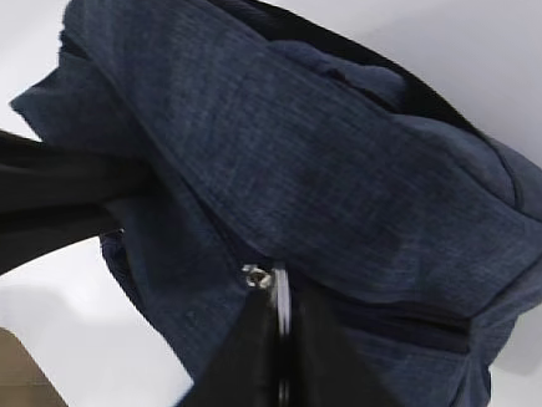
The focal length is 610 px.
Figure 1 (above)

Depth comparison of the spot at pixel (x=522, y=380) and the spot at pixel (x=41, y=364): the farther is the spot at pixel (x=41, y=364).
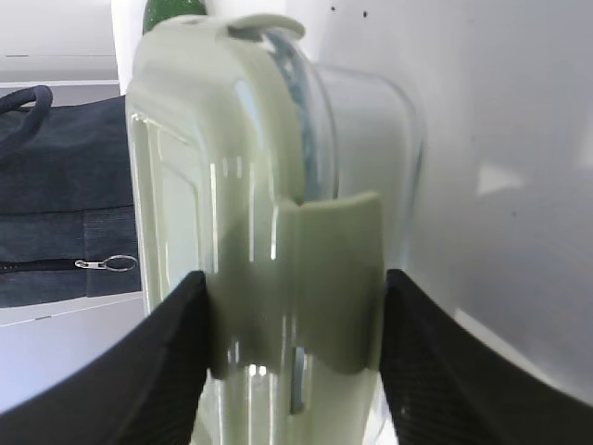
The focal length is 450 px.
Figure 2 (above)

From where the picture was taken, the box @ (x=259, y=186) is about 9.0 centimetres away.
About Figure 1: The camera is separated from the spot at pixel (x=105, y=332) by 44.5 centimetres.
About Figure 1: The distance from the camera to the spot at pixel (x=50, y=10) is 51.1 centimetres.
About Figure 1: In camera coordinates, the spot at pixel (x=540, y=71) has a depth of 33.9 centimetres.
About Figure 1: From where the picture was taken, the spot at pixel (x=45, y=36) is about 50.9 centimetres away.
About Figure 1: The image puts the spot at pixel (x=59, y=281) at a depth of 46.9 centimetres.
